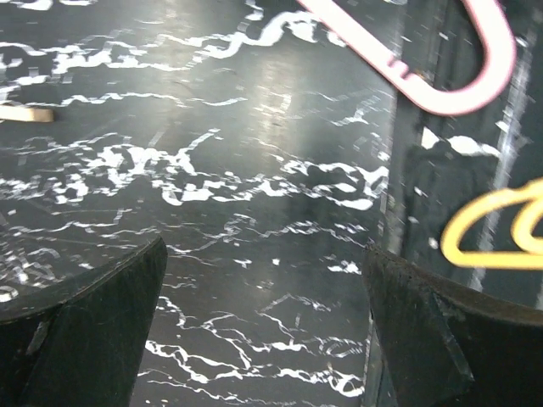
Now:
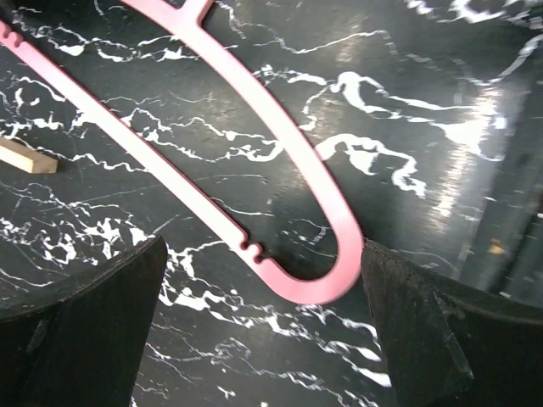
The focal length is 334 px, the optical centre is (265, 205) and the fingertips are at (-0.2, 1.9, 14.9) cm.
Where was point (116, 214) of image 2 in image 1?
[114, 140]
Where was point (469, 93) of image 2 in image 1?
out of view
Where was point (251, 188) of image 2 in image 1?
[223, 81]
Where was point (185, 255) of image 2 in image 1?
[182, 156]
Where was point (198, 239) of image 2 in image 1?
[190, 139]
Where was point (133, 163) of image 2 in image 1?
[119, 91]
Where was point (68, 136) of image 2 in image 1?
[54, 85]
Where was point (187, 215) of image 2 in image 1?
[176, 121]
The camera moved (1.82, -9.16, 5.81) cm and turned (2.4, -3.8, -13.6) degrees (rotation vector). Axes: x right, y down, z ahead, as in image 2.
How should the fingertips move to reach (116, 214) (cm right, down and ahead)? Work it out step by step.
In image 1: (114, 140)
Lens distortion: small
Corrected for the turn = (114, 140) rotated by (-2.4, 3.8, 13.6) degrees = (158, 126)
Disparity in y = 126 − 214 = -88 px
Pixels from centre = 126 − 205 = -79 px
Depth = (focal length × move down − pixels from centre × move ahead) / disparity = (334 × (-9.16) − (-79) × 5.81) / (-88) = (-3059.44 − (-458.99)) / (-88) = -2600.45 / (-88) = 29.6 cm
Right of the camera = (x − centre x) × depth / focal length = (116 − 265) × 29.6 / 334 = -13.2 cm
Down from the camera = (y − centre y) × depth / focal length = (214 − 205) × 29.6 / 334 = 0.8 cm
Offset = (right, down, depth) − fingertips = (-13.2, 0.8, 29.6) − (-0.2, 1.9, 14.9) = (-13.0, -1.1, 14.7) cm
Would the fingertips close on that exact spot? no
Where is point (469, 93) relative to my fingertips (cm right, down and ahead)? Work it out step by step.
In image 1: out of view, so can't triangulate
Depth ≈ 20.0 cm
Right of the camera ≈ 12.4 cm
Down from the camera ≈ -6.8 cm
Offset = (right, down, depth) − fingertips = (12.4, -6.8, 20.0) − (-0.2, 1.9, 14.9) = (12.6, -8.7, 5.1) cm
Would the fingertips close on that exact spot? no
